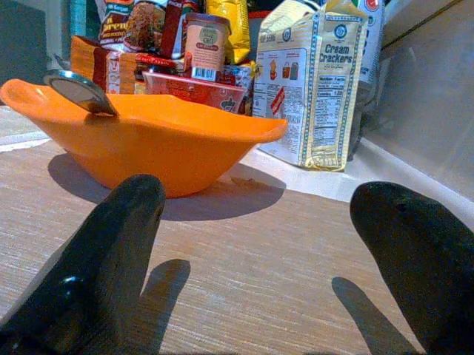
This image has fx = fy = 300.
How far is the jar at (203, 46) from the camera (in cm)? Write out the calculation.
True size ≈ 4.7 cm
Edge pixels: (185, 45), (224, 48)
Apparent size = √((224 - 185)² + (48 - 45)²) = 39 px
Distance = focal length × true size / apparent size = 300 × 4.7 / 39 = 36.2 cm
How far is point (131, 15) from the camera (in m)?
0.463
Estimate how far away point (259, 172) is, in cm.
31.2
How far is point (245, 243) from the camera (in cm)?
16.3
